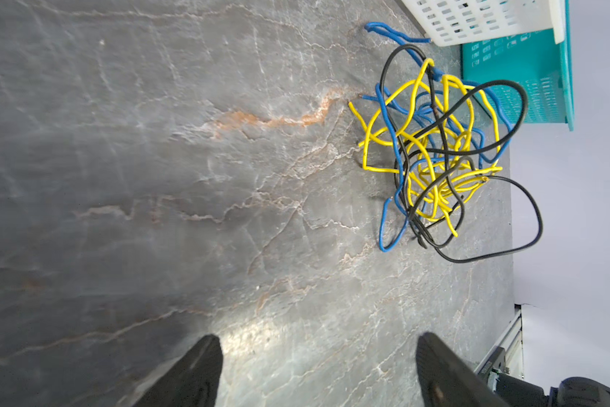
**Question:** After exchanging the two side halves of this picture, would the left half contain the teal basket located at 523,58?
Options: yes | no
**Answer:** yes

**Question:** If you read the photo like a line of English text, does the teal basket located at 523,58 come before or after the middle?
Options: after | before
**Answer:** after

